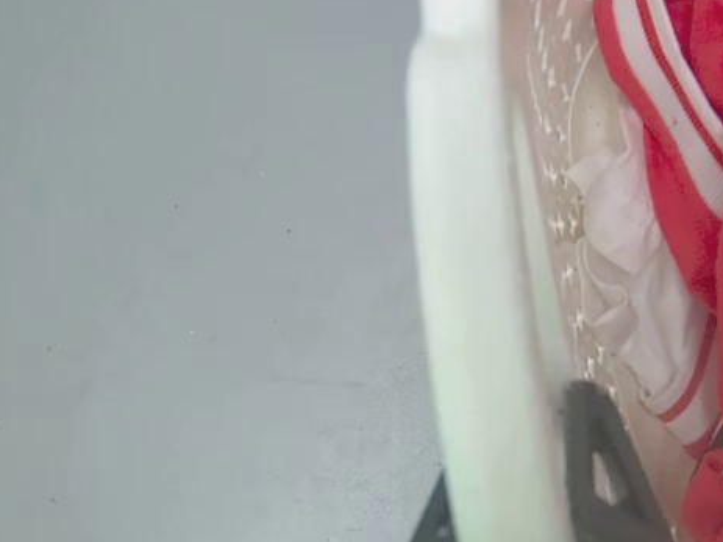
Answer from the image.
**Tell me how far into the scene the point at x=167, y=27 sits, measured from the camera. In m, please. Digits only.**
0.395

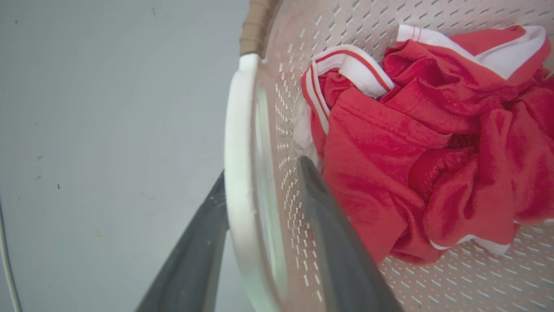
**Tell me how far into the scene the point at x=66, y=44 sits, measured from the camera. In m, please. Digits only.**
0.301

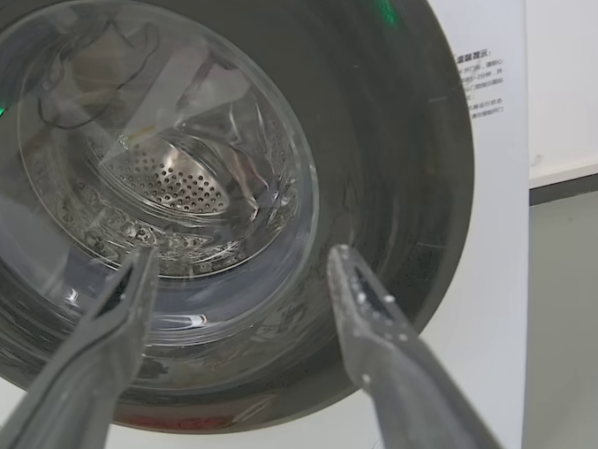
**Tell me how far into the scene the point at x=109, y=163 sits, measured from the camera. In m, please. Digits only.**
0.378

